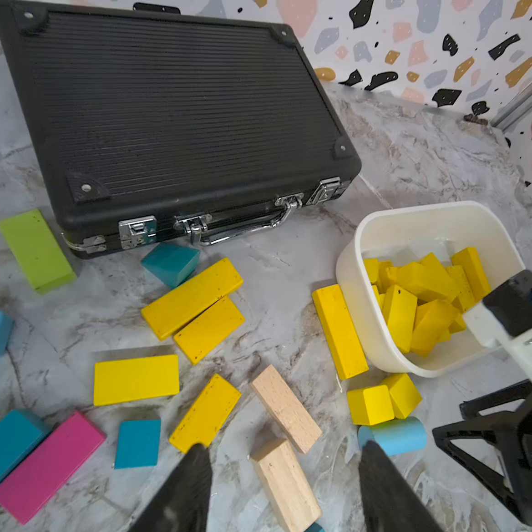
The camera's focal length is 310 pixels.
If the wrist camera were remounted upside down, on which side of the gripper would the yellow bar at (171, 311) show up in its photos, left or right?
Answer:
right
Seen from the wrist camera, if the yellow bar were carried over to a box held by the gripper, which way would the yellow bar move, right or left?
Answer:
right
